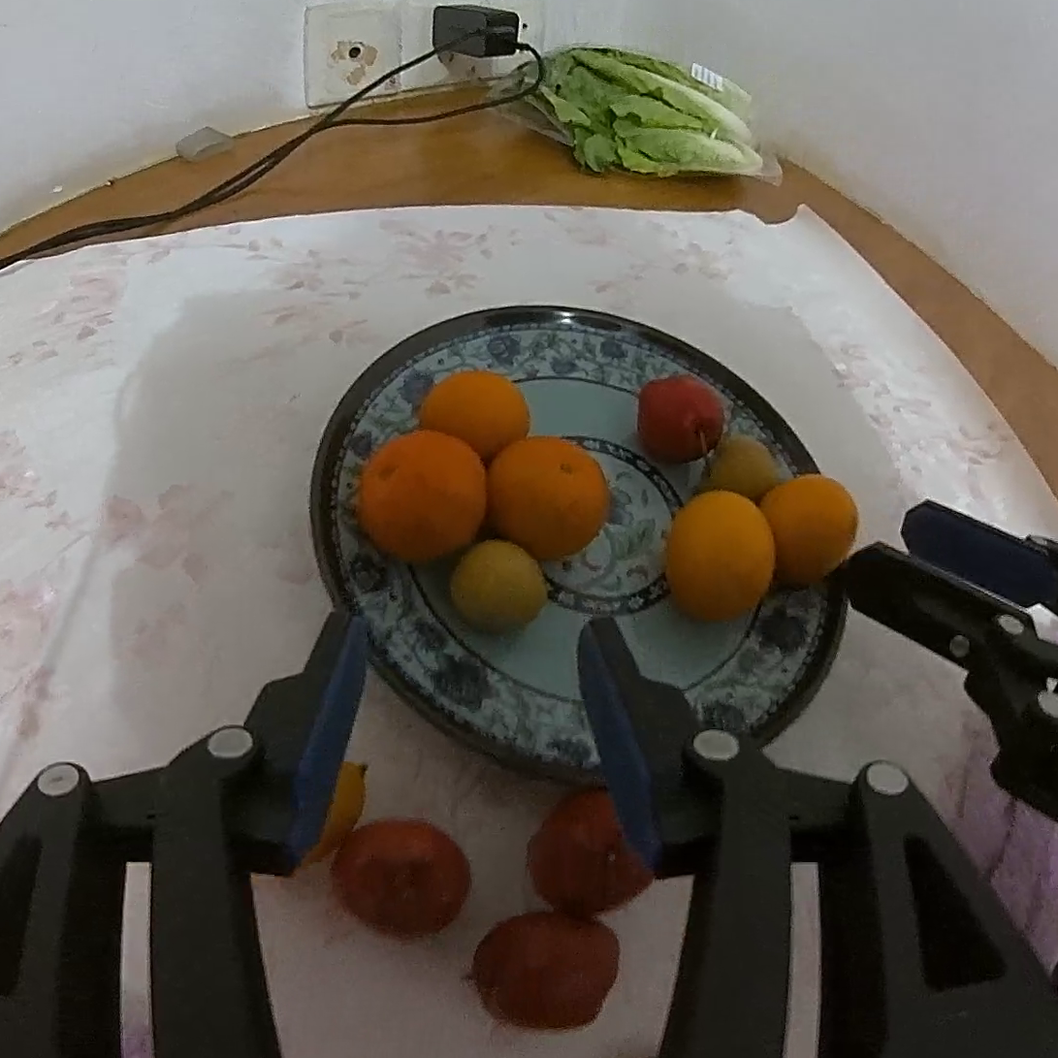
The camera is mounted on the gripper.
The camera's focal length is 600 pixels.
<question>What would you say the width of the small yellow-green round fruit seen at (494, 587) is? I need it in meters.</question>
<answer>Maybe 0.024 m.</answer>
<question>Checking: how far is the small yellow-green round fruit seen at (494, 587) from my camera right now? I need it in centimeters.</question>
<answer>14.8 cm from the camera.</answer>
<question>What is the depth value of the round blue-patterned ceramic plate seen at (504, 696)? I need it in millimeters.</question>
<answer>About 145 mm.</answer>
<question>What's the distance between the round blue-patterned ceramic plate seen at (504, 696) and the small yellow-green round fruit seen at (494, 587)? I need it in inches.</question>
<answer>Close to 1.1 in.</answer>
